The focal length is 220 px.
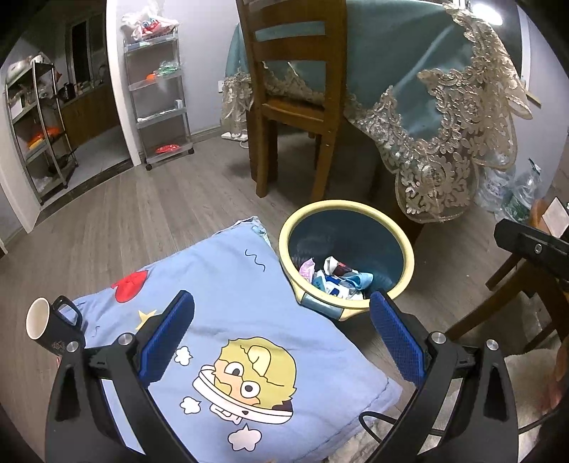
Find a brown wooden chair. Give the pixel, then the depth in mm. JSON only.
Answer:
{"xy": [295, 99], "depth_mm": 605}

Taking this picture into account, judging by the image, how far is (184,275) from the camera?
0.375 m

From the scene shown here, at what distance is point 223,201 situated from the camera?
0.922 meters

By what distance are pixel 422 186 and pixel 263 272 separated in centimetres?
35.5

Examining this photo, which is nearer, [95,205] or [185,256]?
[185,256]

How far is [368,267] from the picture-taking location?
517mm

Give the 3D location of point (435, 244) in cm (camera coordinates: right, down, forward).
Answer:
(63.2, 4.7, 74.1)

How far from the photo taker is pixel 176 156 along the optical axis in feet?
4.248

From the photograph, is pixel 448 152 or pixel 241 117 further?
pixel 241 117

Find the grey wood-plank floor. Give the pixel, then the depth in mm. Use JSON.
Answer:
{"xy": [149, 213], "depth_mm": 874}

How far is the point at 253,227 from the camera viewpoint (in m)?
0.485

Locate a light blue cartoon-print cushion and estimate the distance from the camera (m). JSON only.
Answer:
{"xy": [228, 313], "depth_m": 0.324}

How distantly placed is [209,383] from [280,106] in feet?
2.391

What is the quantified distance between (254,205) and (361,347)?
669 millimetres

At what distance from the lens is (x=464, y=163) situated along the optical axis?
0.280 meters

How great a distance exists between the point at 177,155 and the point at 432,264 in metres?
1.548

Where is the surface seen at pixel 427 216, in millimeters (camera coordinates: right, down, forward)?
(313, -37, 395)

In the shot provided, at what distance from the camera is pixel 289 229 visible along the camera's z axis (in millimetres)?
419

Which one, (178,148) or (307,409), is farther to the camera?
(178,148)

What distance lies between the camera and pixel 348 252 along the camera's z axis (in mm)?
549
